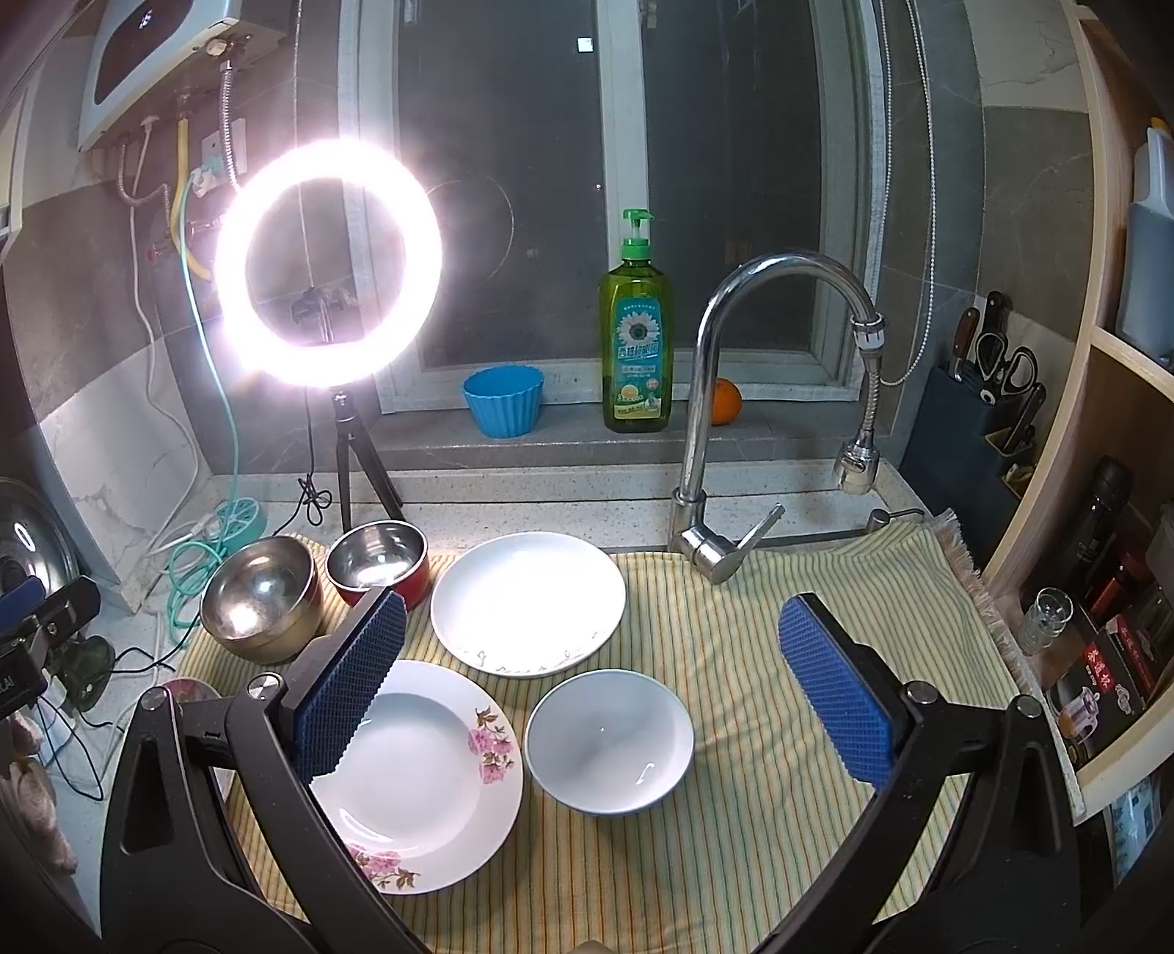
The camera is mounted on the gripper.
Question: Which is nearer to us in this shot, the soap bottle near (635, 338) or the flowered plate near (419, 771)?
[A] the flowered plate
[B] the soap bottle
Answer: A

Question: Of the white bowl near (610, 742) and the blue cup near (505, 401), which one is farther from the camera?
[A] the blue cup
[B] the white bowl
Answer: A

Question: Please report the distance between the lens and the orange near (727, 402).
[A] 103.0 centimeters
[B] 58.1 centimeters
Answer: B

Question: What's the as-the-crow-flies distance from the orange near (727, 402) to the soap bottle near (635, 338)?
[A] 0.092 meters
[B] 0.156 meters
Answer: B

